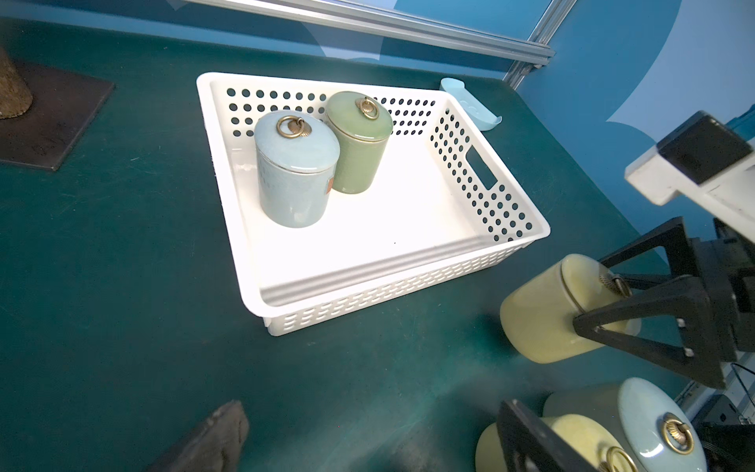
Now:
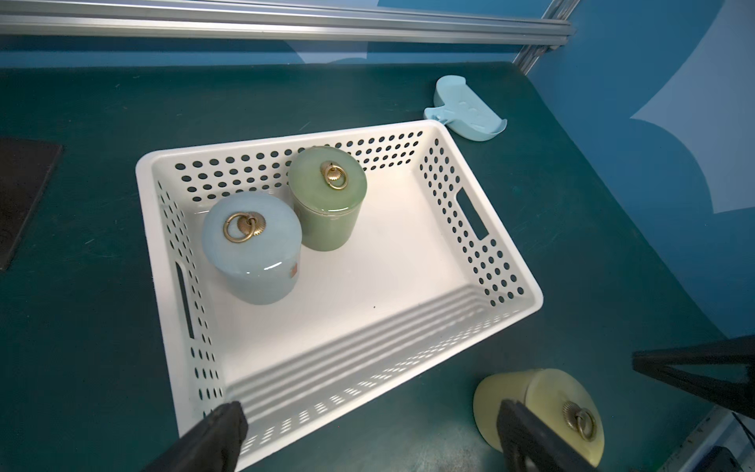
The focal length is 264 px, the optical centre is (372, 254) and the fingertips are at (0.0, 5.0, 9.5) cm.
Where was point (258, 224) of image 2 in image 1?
[305, 129]
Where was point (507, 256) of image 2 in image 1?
[516, 197]
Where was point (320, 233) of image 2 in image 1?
[348, 170]
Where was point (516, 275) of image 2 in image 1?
[524, 212]
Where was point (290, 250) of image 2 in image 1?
[329, 160]
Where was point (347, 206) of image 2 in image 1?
[377, 136]
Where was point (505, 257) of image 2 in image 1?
[514, 198]
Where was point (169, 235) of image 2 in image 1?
[222, 137]
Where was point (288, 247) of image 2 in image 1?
[329, 153]
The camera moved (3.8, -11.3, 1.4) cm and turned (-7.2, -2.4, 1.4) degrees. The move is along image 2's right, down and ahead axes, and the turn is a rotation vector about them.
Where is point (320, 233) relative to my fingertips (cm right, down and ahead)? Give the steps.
Match in image 1: (348, 170)
Lens distortion: small
With the camera's turn undone = (348, 170) rotated by (7.2, 2.4, -1.4) degrees = (356, 133)
Disparity in y = 133 - 233 = -100 px
Pixels from centre = 133 - 254 = -121 px
Depth = (focal length · move down - pixels from centre · move ahead) / disparity = (264 · (-11.3) - (-121) · 1.4) / (-100) = (-2983.2 - (-169.4)) / (-100) = -2813.8 / (-100) = 28.1 cm
Right of the camera ≈ -5.6 cm
Down from the camera ≈ -2.0 cm
Offset = (right, down, depth) - fingertips = (-5.6, -2.0, 28.1) - (0.0, 5.0, 9.5) = (-5.6, -7.0, 18.6) cm
Between the fingers? no
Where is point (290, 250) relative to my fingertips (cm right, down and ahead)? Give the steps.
Match in image 1: (329, 160)
Lens distortion: small
With the camera's turn undone = (329, 160) rotated by (7.2, 2.4, -1.4) degrees = (335, 122)
Disparity in y = 122 - 250 = -128 px
Pixels from centre = 122 - 254 = -132 px
Depth = (focal length · move down - pixels from centre · move ahead) / disparity = (264 · (-11.3) - (-132) · 1.4) / (-128) = (-2983.2 - (-184.8)) / (-128) = -2798.4 / (-128) = 21.9 cm
Right of the camera = (x - centre x) · depth / focal length = (290 - 372) · 21.9 / 264 = -6.8 cm
Down from the camera = (y - centre y) · depth / focal length = (250 - 254) · 21.9 / 264 = -0.3 cm
Offset = (right, down, depth) - fingertips = (-6.8, -0.3, 21.9) - (0.0, 5.0, 9.5) = (-6.8, -5.3, 12.4) cm
Between the fingers? no
